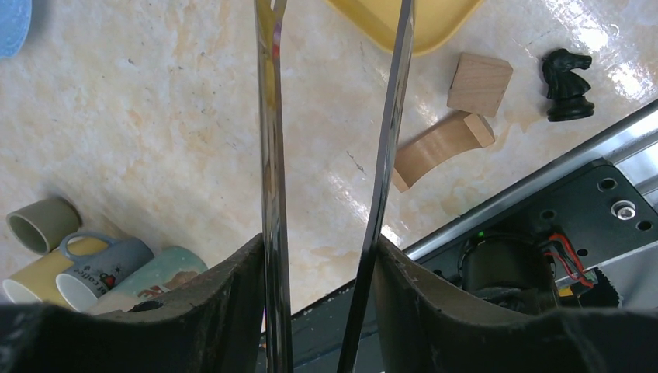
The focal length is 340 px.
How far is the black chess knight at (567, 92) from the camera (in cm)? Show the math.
Real size ≈ 4.2 cm
Opposite edges: (566, 49), (569, 119)
Size in the image = √((569 − 566)² + (119 − 49)²) = 70 px
Distance = focal length × real size ÷ size in the image = 340 × 4.2 ÷ 70 = 20.4 cm
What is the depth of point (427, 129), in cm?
25.2
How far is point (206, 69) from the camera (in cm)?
29.0
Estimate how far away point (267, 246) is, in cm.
13.1
